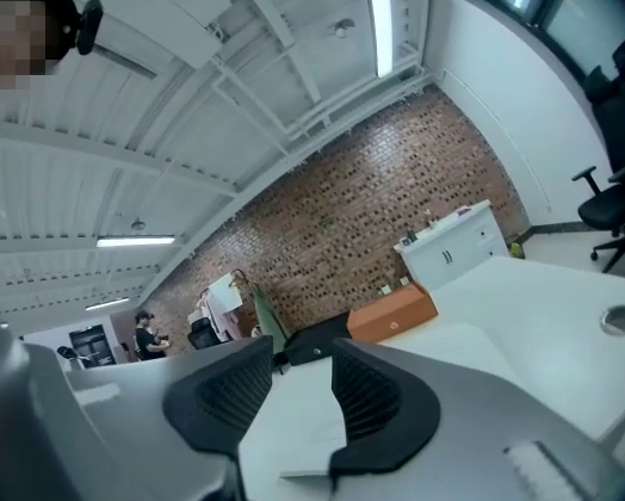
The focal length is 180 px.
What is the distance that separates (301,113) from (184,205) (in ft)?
7.384

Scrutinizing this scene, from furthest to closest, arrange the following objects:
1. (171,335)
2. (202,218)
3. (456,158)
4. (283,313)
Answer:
1. (171,335)
2. (202,218)
3. (283,313)
4. (456,158)

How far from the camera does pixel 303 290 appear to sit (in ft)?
8.036

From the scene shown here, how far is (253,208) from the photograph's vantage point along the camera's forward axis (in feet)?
8.661

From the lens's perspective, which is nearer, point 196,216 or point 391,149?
point 391,149

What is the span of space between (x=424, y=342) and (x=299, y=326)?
2387mm

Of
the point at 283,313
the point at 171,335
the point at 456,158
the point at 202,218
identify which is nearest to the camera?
the point at 456,158

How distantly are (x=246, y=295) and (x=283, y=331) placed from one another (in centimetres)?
78.1

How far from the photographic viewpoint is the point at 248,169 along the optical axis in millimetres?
2605

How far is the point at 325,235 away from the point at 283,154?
140.1 centimetres

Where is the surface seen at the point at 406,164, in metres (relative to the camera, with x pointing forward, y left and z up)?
(1.958, -1.149, 1.049)

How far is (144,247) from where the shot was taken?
270.5 centimetres

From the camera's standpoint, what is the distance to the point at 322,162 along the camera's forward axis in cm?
228.1

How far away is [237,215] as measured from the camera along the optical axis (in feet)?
8.992

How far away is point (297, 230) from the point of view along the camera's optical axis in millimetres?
2429

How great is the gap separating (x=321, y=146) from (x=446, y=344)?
8.343ft

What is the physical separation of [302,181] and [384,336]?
228.6cm

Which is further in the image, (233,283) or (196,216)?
(196,216)

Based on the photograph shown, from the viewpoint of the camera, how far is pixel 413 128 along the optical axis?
74.44 inches

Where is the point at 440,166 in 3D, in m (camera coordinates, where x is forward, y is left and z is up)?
(1.827, -1.558, 1.009)

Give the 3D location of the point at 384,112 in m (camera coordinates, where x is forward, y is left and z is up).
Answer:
(1.989, -0.984, 1.830)

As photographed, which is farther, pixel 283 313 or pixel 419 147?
pixel 283 313

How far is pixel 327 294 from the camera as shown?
7.688 feet
